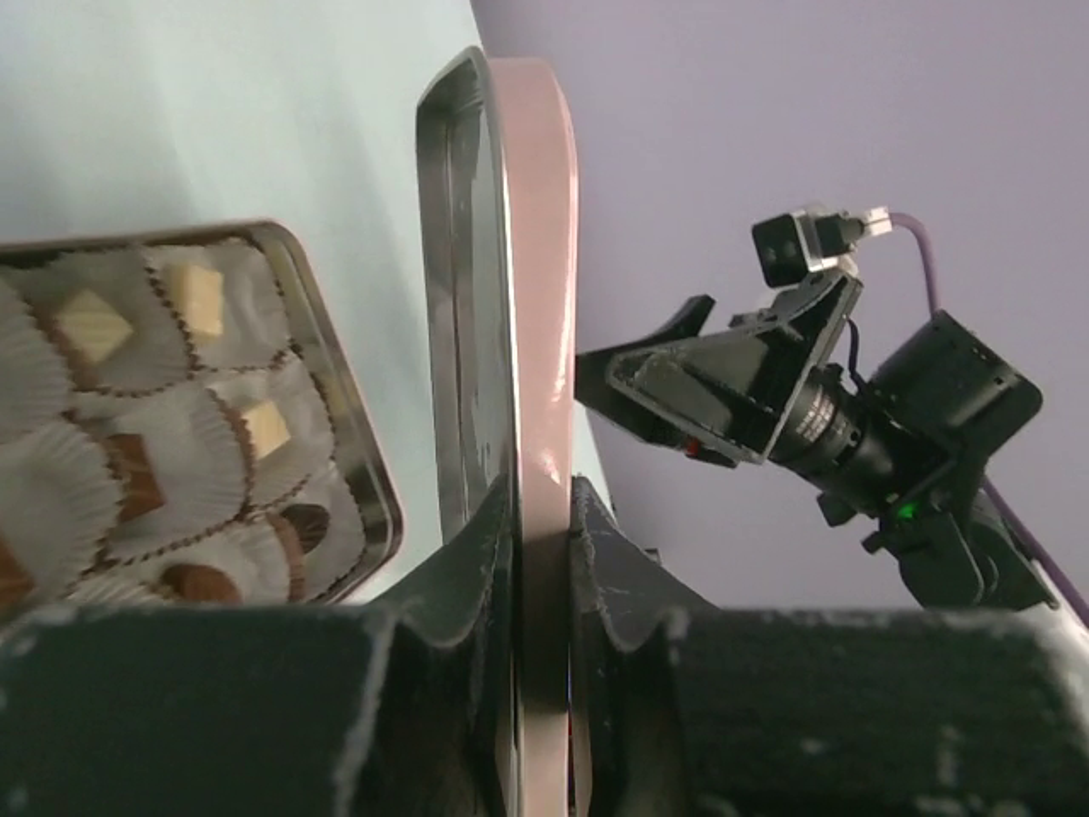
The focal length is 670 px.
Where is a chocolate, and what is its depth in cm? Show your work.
Position in the image: (308, 518)
Edges: (299, 504), (322, 541)
Apparent span = √((322 − 299)² + (541 − 504)²) = 44 px
True span ≈ 2.2 cm
Distance = focal length × true span ÷ apparent span = 670 × 2.2 ÷ 44 = 33.5 cm
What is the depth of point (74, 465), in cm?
26.4
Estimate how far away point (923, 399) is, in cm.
35.4
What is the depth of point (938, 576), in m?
0.360
